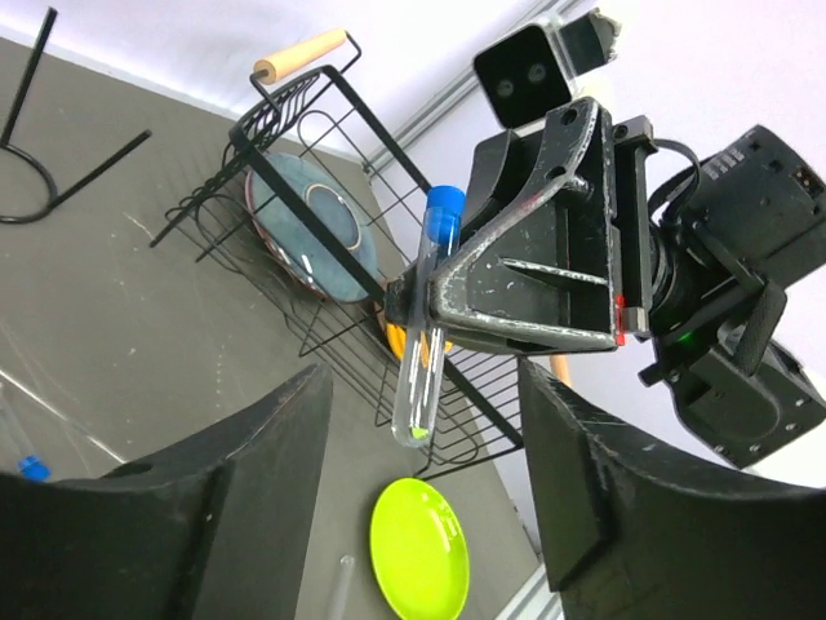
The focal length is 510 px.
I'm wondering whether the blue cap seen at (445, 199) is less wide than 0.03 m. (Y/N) Y
